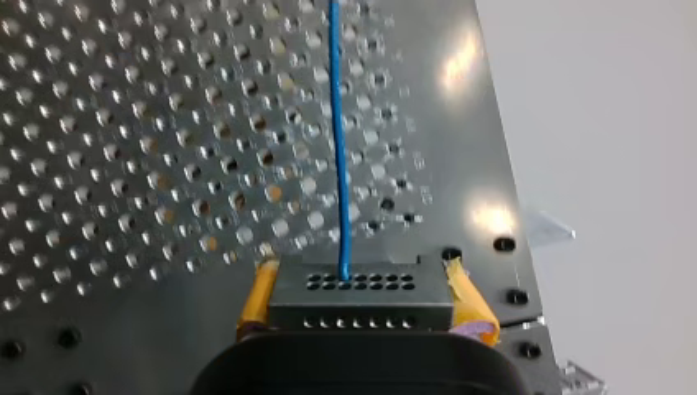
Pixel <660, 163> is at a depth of 11 in.
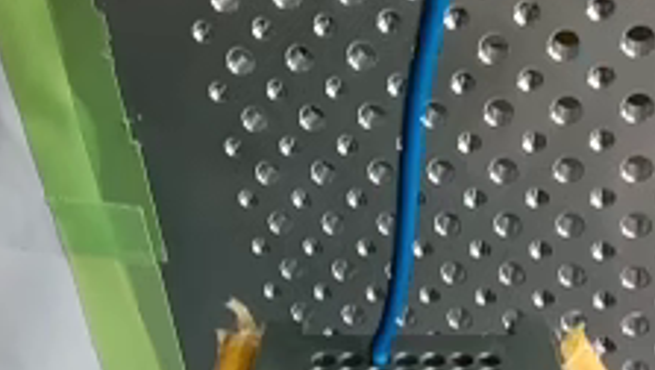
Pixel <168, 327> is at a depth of 14 in.
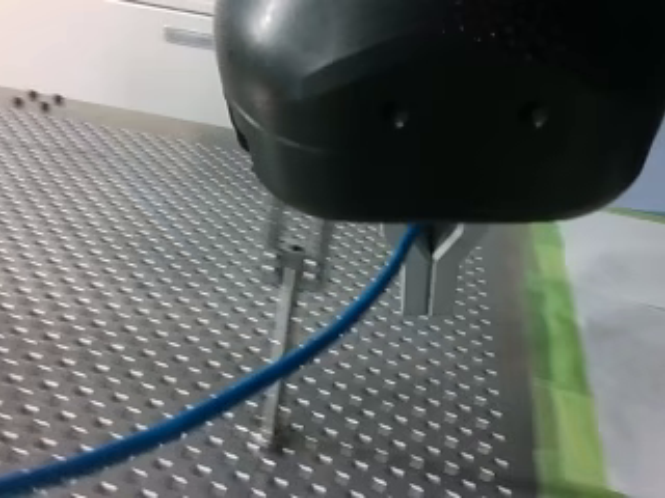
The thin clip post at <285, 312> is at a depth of 12 in.
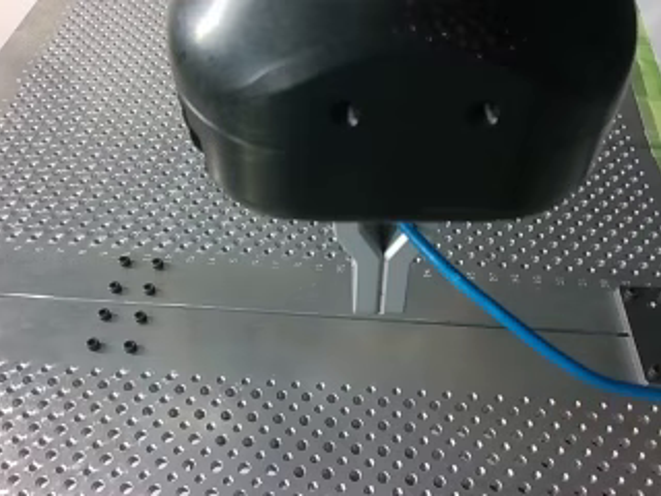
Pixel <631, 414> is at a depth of 19 in.
